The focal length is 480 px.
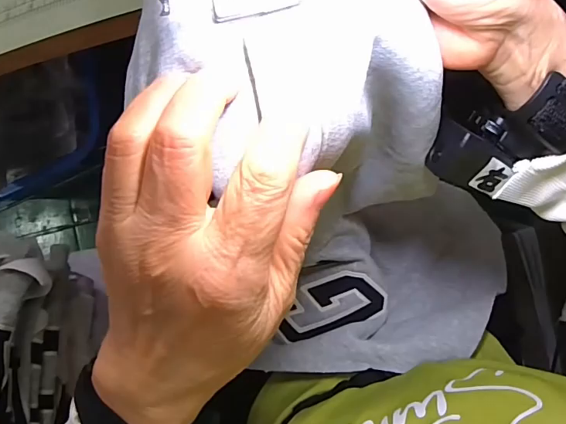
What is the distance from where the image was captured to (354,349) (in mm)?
387

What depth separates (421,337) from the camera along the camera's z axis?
0.380 m

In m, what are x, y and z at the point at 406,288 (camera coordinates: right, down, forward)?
(0.126, 0.080, 0.475)

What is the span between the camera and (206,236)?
14.9 cm

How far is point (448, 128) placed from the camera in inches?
9.35

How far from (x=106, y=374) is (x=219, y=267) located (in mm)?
84

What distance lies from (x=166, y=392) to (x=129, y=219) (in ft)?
0.247

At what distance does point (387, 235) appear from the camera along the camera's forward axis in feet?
1.694

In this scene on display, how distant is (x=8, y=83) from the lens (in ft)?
2.056

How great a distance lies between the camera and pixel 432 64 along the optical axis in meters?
0.185

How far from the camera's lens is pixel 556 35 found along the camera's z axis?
0.565 feet

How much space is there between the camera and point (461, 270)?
48.9cm

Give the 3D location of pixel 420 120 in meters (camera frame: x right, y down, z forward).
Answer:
(0.064, -0.042, 0.212)

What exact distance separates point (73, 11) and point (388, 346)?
0.366 meters

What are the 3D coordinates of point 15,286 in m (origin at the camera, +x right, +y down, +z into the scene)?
(-0.228, 0.069, 0.358)
